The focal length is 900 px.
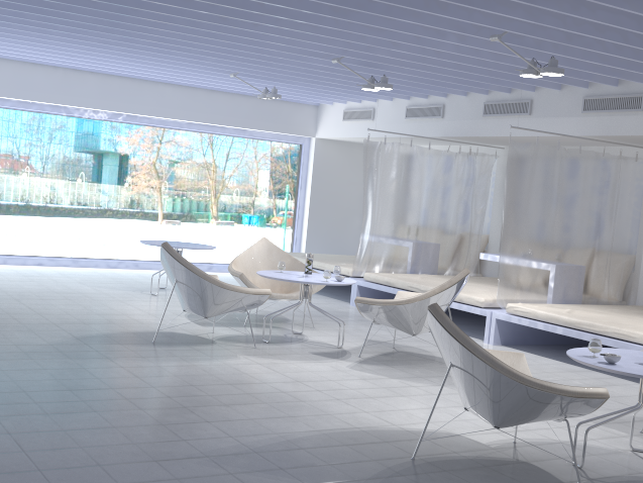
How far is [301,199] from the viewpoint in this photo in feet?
42.5

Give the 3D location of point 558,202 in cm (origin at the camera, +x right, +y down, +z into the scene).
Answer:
(223, -37, 845)

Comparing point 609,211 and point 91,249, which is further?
point 91,249

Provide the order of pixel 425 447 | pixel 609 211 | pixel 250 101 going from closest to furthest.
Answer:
pixel 425 447 → pixel 609 211 → pixel 250 101

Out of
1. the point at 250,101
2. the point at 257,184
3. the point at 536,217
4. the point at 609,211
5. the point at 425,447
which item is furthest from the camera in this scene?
the point at 257,184

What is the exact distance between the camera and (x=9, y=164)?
1233 centimetres

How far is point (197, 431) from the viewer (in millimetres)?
4407

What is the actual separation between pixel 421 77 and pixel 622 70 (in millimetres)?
1943

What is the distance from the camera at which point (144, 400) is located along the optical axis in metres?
4.92

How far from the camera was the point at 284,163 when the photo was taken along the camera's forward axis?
1463cm

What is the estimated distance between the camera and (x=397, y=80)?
9586 mm

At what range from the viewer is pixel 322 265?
10.6 meters

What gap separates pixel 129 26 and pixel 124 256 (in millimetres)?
6202

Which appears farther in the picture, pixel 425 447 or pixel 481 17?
pixel 481 17

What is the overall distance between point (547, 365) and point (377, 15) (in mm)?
3128

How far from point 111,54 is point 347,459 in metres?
6.38

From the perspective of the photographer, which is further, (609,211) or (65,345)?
(609,211)

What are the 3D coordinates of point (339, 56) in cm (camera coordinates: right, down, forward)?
(17, -173, 836)

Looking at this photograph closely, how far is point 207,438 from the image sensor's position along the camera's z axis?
432cm

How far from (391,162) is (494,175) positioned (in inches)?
75.6

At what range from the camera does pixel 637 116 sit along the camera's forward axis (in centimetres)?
814

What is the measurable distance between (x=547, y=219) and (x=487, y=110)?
188 cm

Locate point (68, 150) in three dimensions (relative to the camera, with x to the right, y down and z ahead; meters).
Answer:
(-3.63, -1.31, 12.73)
